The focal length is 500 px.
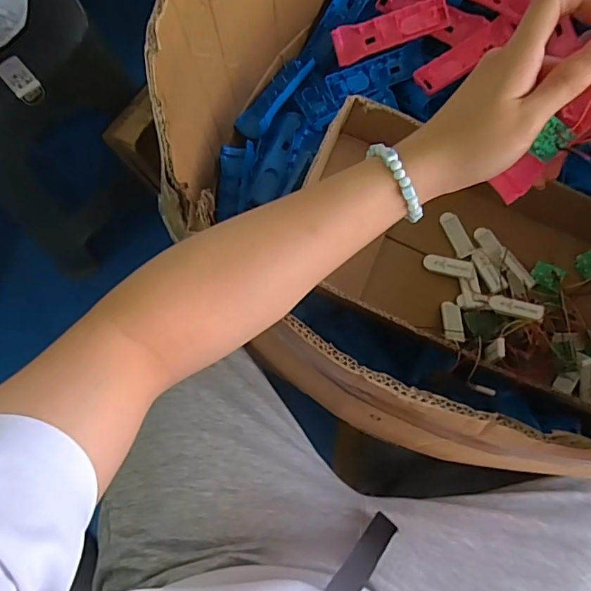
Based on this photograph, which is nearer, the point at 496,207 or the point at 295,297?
the point at 295,297

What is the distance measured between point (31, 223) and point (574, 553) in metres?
1.005

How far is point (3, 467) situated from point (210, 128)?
491 mm

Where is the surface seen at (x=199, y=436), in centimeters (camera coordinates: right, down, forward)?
(-9.5, 14.0, 49.7)

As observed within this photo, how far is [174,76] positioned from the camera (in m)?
0.486

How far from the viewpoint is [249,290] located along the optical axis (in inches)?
12.42

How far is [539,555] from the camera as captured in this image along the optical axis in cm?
49.7

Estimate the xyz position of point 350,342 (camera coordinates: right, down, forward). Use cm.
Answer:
(6.3, 5.5, 58.4)

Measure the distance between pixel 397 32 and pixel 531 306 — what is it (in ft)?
1.364

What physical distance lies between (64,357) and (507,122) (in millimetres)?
289

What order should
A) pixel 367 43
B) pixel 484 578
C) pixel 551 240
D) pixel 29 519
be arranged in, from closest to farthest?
pixel 29 519 → pixel 484 578 → pixel 551 240 → pixel 367 43

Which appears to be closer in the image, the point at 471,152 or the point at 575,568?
the point at 471,152

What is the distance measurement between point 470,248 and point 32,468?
530 mm

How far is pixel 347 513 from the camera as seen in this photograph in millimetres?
493

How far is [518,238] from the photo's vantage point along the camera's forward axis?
2.129 ft

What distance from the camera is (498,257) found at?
59.9 cm

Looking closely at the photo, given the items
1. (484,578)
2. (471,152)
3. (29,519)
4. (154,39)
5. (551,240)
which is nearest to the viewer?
(29,519)

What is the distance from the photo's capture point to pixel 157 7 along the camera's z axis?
0.431 meters

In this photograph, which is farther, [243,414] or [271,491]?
[243,414]

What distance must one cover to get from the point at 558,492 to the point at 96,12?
0.924 metres

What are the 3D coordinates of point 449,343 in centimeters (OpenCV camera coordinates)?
(15.7, 4.9, 51.4)

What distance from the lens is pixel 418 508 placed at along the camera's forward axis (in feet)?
1.725

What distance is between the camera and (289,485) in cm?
49.8
